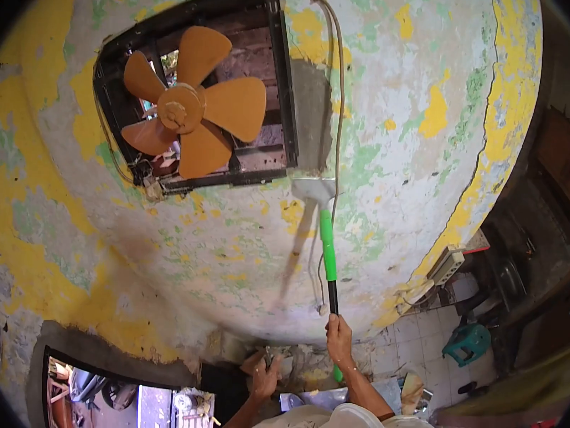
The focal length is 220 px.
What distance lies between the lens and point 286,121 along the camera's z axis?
0.361m

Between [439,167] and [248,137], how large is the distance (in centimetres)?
44.2

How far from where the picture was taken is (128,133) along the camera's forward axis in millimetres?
344

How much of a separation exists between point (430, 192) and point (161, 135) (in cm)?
65.2

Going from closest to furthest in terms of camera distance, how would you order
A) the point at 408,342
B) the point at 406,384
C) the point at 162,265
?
1. the point at 162,265
2. the point at 406,384
3. the point at 408,342

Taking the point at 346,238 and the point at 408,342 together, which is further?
the point at 408,342

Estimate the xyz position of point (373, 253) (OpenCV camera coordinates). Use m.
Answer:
(0.297, 0.131, 0.685)

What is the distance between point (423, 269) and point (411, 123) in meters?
0.672

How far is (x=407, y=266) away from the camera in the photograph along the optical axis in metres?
0.756

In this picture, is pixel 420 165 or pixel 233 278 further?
pixel 233 278

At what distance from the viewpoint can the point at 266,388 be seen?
435mm

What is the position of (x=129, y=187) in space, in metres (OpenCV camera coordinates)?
(-0.409, -0.071, 0.467)

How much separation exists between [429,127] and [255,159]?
38.6 centimetres

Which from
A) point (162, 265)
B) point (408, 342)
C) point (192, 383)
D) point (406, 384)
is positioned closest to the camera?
point (162, 265)

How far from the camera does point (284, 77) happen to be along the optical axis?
0.981ft

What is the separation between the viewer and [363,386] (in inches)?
15.11

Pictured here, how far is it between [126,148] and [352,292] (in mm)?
978

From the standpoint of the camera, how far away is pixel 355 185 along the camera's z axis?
48.4 cm

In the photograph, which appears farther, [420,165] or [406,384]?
[406,384]

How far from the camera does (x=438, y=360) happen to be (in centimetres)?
148.9

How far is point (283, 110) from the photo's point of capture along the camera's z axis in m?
0.349

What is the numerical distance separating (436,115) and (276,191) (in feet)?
1.292

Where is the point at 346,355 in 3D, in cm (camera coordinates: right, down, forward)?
(16.0, 37.1, 47.6)
